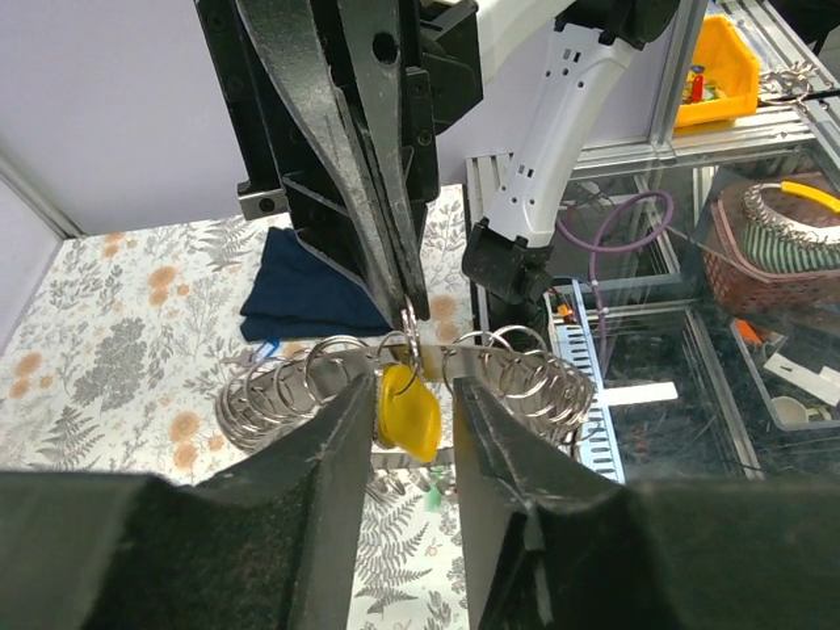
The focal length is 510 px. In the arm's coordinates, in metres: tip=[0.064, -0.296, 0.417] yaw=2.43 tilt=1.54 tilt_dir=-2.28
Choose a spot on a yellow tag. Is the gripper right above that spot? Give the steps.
Yellow tag: pixel (410, 414)
Spot straight below the gripper: (410, 385)
Error right in the image ≈ -0.001 m
Error up in the image ≈ -0.008 m
Image right, in the arm's axes = (cos(yaw), sin(yaw)) = (cos(2.43), sin(2.43)) = (-0.757, 0.653)
Image up, in the arm's axes = (-sin(yaw), cos(yaw)) = (-0.653, -0.757)
Move = error right × image right + error up × image up = -0.001 × (-0.757, 0.653) + (-0.008) × (-0.653, -0.757) = (0.006, 0.005) m
Goal = tip + move = (0.064, -0.296) + (0.006, 0.005) = (0.070, -0.291) m
Length of the move = √(0.006² + 0.005²) = 0.008 m
Lined up (within 0.02 m)? 0.008 < 0.02, so yes
